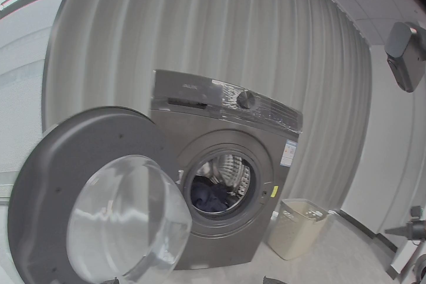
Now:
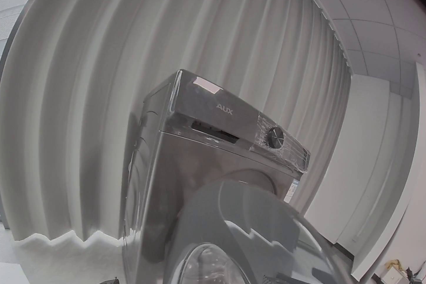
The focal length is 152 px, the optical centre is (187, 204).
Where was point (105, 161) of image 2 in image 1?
hidden
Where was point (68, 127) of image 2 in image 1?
hidden
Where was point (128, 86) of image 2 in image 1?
[144, 89]
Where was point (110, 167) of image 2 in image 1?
hidden
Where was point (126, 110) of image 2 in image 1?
[145, 108]
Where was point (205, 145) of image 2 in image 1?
[181, 113]
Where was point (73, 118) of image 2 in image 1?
hidden
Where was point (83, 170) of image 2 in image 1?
hidden
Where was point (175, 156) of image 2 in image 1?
[160, 124]
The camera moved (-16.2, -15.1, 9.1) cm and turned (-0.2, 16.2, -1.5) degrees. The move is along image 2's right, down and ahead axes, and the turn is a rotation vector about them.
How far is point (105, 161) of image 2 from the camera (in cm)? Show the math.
Same point in image 1: hidden, so can't triangulate
Depth by eye ≈ 70.9 cm
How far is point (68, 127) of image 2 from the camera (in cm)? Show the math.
Same point in image 1: hidden, so can't triangulate
Depth by eye ≈ 54.7 cm
